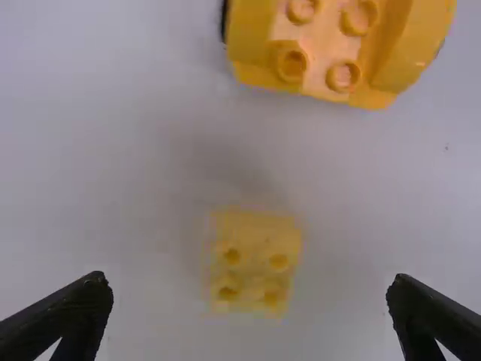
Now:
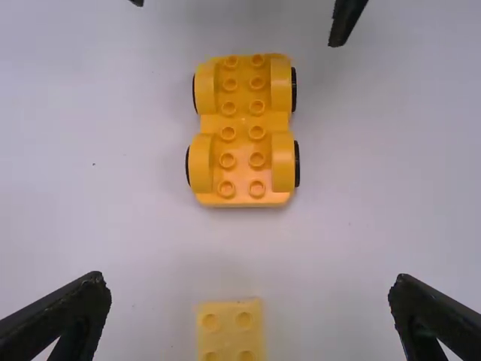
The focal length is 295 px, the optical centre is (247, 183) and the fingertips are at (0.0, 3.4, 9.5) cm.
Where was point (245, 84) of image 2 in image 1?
out of view
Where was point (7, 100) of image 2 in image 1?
out of view
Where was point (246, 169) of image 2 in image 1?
[333, 31]
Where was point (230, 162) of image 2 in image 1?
[308, 8]
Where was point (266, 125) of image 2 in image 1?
out of view
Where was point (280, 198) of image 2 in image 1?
[377, 100]
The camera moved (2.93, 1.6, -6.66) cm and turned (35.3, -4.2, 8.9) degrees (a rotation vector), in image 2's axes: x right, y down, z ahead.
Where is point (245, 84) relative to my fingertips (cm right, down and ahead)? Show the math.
In image 1: out of view, so can't triangulate
Depth: about 17.5 cm
Right of the camera = (x - centre x) * depth / focal length = (245 - 247) * 17.5 / 295 = -0.1 cm
Down from the camera = (y - centre y) * depth / focal length = (84 - 183) * 17.5 / 295 = -5.9 cm
Offset = (right, down, depth) - fingertips = (-0.1, -5.9, 17.5) - (0.0, 3.4, 9.5) = (-0.1, -9.3, 8.0) cm
Between the fingers? no
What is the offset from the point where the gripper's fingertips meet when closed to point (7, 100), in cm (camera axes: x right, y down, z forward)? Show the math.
In image 1: out of view, so can't triangulate
Depth: about 21.4 cm
Right of the camera: about -17.6 cm
Down from the camera: about -6.1 cm
Offset = (right, down, depth) - fingertips = (-17.6, -6.1, 21.4) - (0.0, 3.4, 9.5) = (-17.6, -9.5, 11.9) cm
Between the fingers? no
